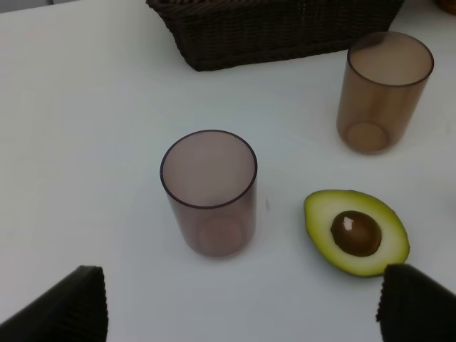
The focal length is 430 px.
the halved green avocado at (x=355, y=231) est. width (mm): 76
depth of the translucent brownish-pink cup at (x=209, y=193) (mm): 397
